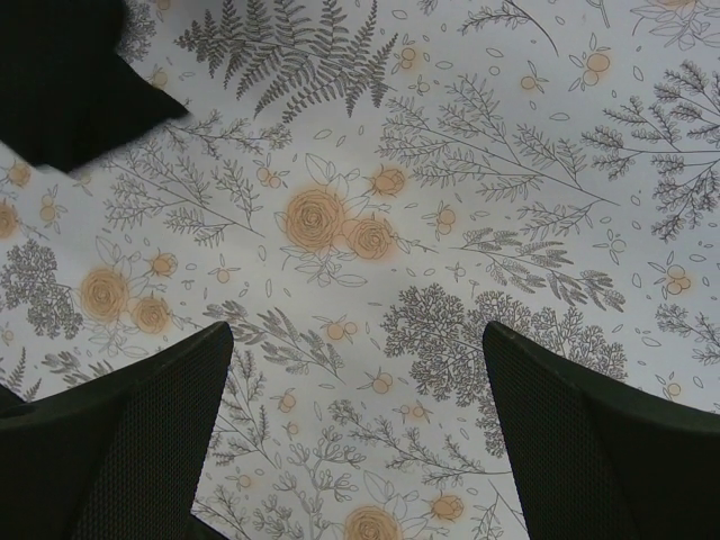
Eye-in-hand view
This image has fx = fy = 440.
What's the depth to pixel <315, 386>, in centimeters? Leave out the unit.
Answer:
30.5
Does pixel <59, 467> lie farther from the camera than pixel <285, 185>?
Answer:
no
Please tell me the depth of pixel <592, 297> as seen from the camera. Answer in centimeters. Leave out the unit.
Answer:
27.4
Estimate how far from the lens pixel <399, 142> is. Answer in centimeters. Leave out the unit.
Answer:
29.0
How far is pixel <367, 70> from where the picture was taken, in centimeters? Leave out the unit.
Answer:
29.1
Depth of pixel <266, 515> from the viewer, in centimeters? Leave out the unit.
Answer:
31.5
